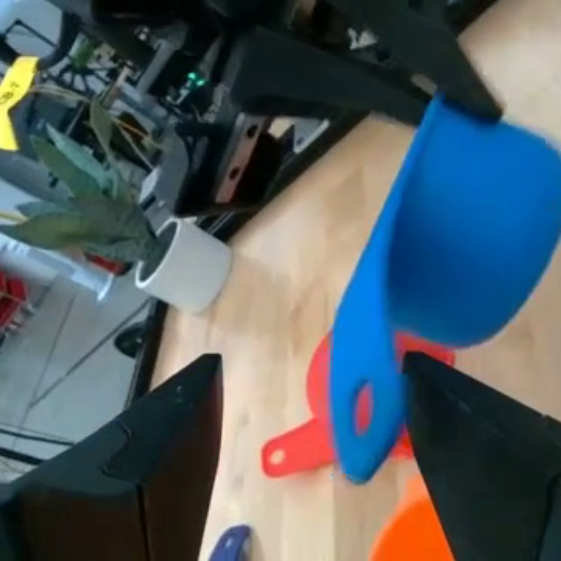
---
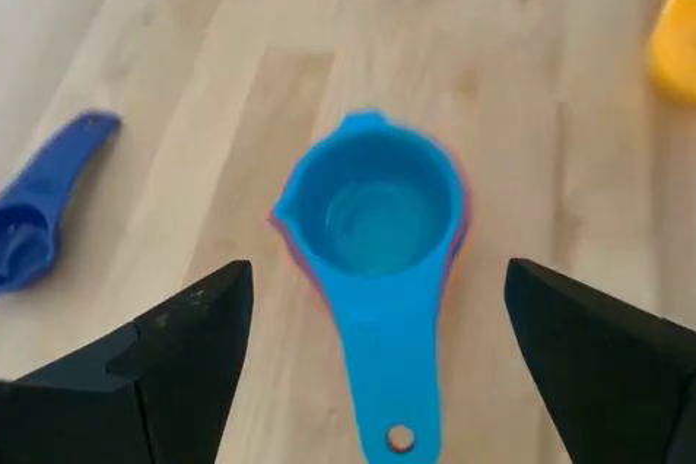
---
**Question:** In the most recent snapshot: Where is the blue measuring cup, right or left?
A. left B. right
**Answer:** A

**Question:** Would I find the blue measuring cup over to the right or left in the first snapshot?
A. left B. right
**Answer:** B

